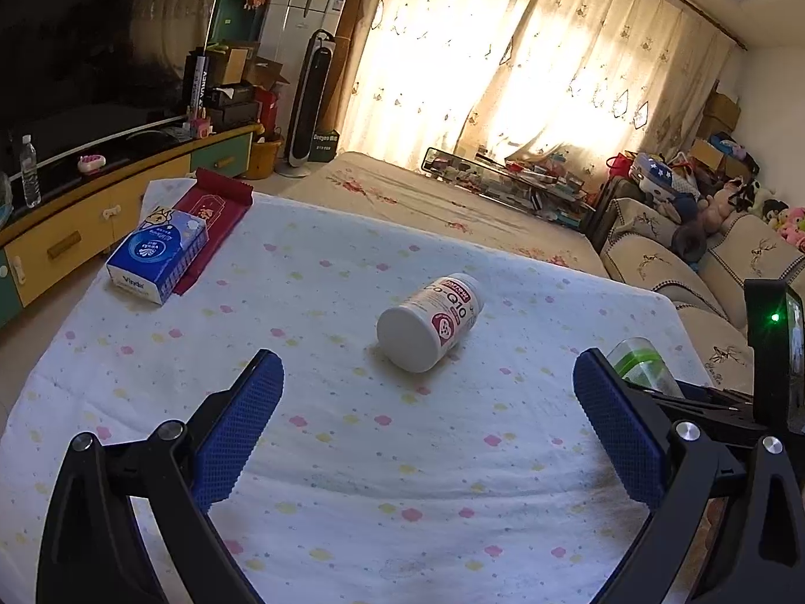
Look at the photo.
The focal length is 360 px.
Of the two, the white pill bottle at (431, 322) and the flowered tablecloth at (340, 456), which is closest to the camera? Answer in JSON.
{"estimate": "flowered tablecloth"}

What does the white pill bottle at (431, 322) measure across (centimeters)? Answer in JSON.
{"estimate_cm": 4.4}

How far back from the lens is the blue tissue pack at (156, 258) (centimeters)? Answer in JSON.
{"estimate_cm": 20.1}

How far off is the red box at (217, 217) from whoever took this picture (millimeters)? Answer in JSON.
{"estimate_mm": 280}

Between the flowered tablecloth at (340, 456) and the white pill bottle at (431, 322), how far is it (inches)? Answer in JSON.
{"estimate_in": 3.8}

